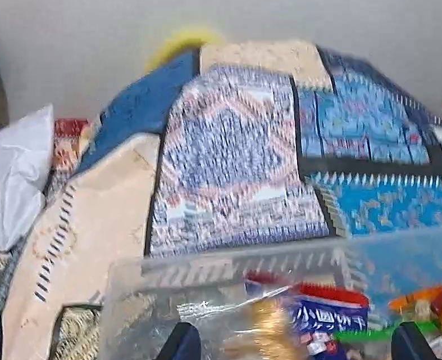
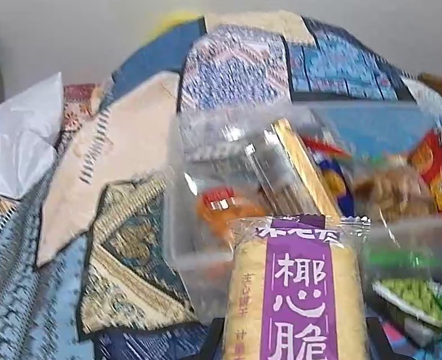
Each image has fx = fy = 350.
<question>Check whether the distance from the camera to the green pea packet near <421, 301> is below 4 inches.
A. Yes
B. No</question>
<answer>B</answer>
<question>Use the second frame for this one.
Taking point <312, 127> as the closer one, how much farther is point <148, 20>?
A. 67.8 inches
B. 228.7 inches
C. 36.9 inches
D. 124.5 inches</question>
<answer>C</answer>
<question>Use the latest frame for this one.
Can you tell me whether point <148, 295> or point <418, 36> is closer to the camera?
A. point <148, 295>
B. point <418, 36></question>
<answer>A</answer>
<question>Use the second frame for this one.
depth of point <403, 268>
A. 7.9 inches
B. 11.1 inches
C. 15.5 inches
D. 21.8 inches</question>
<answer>A</answer>
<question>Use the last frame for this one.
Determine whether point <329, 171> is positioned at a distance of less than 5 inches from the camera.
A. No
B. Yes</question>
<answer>A</answer>
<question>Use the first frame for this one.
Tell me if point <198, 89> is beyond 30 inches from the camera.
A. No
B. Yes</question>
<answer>A</answer>
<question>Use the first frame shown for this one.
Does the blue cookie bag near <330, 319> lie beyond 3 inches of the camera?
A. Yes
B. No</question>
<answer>A</answer>
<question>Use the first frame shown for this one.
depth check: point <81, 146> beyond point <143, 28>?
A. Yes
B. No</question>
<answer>B</answer>
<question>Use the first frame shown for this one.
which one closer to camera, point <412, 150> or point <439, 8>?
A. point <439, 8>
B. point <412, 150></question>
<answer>B</answer>
